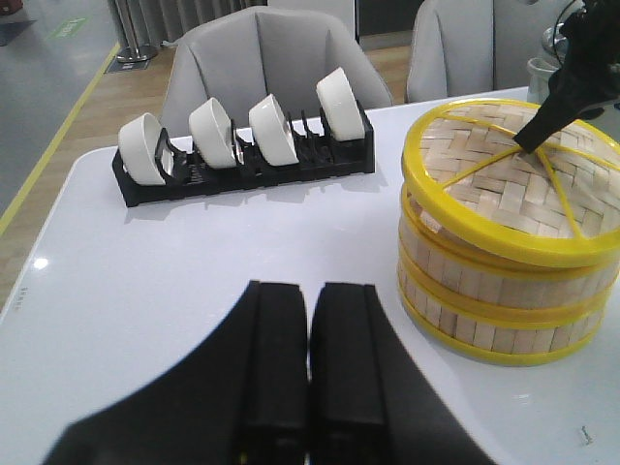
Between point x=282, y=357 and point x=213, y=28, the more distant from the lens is point x=213, y=28.
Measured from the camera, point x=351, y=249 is 631 mm away.
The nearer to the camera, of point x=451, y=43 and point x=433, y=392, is point x=433, y=392.
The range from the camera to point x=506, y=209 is 405 mm.
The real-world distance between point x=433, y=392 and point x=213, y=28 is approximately 1039 mm.
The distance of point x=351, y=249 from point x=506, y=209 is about 258 mm.
